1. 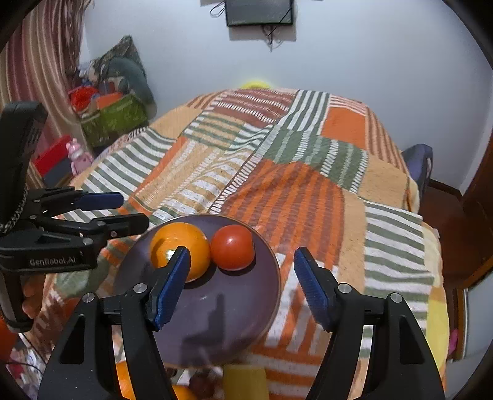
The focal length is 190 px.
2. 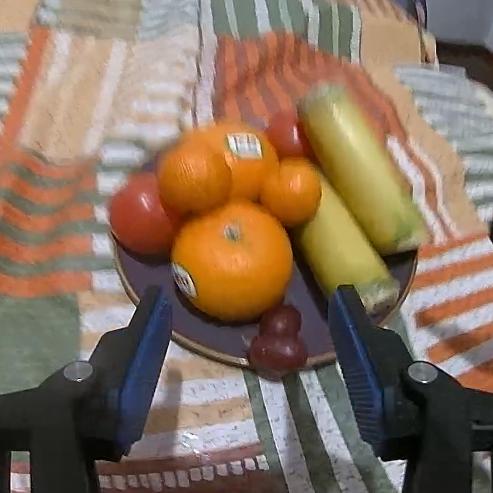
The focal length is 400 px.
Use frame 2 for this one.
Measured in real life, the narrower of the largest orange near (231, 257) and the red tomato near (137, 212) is the red tomato.
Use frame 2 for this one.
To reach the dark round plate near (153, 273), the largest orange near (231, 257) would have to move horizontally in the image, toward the left.
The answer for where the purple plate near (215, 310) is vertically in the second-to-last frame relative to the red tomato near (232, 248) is down.
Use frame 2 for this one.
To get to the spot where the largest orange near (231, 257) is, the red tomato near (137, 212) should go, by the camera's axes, 51 mm right, 20 mm down and 18 mm back.
